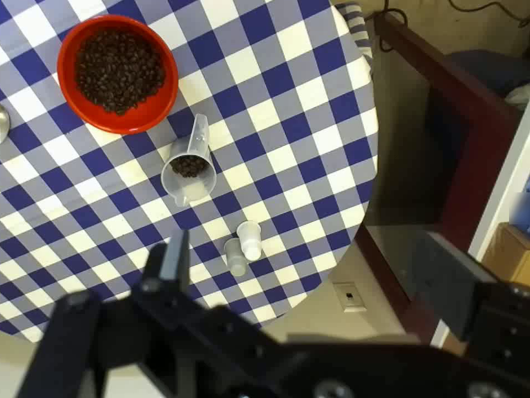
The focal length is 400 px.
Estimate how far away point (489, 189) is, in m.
0.791
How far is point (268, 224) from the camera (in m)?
0.767
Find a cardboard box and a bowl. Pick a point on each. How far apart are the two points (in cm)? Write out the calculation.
Cardboard box: pixel (524, 263), depth ≈ 67.8 cm
Bowl: pixel (144, 116), depth ≈ 61.0 cm
Difference in the image plane ≈ 66.4 cm
Depth difference = 67.8 − 61.0 = 6.8 cm
Straight-line distance = √(difference in the image plane² + depth difference²) = √(66.4² + 6.8²) = 66.7 cm
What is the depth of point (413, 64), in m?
1.039
